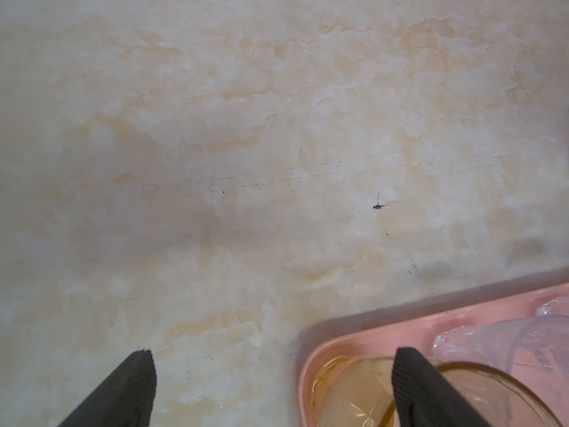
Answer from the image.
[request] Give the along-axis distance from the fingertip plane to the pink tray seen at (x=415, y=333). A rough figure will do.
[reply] approximately 12 cm
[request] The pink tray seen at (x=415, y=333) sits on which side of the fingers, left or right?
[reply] right
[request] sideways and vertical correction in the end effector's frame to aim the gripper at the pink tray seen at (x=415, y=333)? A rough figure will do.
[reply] 12 cm right and 12 cm down
